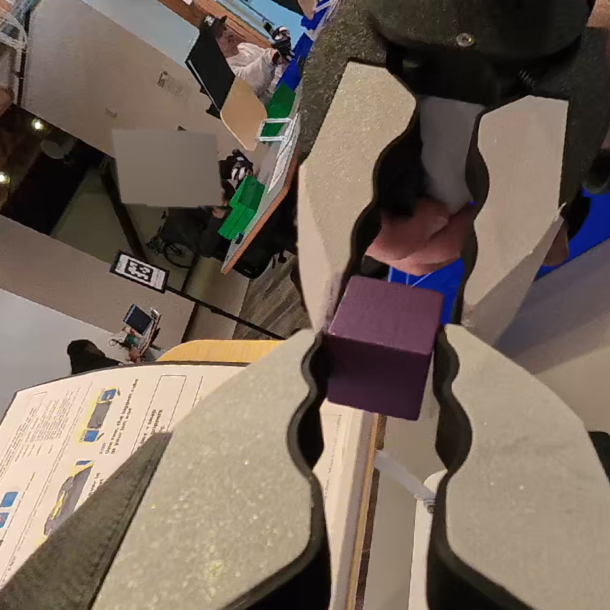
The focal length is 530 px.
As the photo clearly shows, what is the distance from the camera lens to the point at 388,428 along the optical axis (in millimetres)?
700

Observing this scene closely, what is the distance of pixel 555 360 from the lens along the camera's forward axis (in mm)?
483

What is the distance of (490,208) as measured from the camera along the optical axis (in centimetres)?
14.9

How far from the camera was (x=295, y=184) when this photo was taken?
2.656 meters

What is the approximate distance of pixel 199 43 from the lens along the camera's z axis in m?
2.649

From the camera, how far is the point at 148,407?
0.509m
